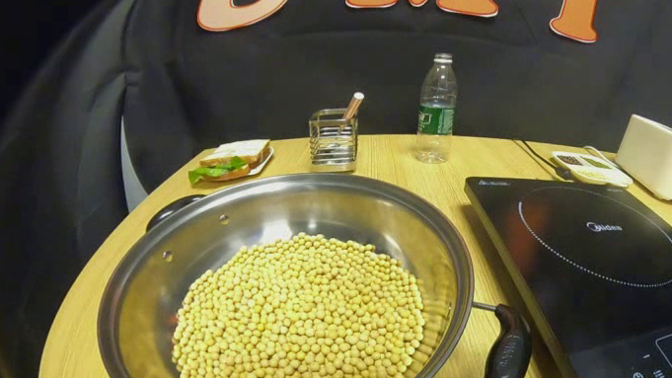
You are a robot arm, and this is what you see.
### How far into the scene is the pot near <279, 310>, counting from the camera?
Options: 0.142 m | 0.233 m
0.233 m

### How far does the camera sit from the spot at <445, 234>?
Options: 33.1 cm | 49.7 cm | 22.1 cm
22.1 cm

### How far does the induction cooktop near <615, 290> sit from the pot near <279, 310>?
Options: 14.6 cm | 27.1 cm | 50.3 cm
27.1 cm

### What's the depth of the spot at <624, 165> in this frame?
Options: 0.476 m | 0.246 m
0.476 m

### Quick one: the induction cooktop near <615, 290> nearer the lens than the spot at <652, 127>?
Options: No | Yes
Yes

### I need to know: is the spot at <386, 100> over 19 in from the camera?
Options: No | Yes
Yes

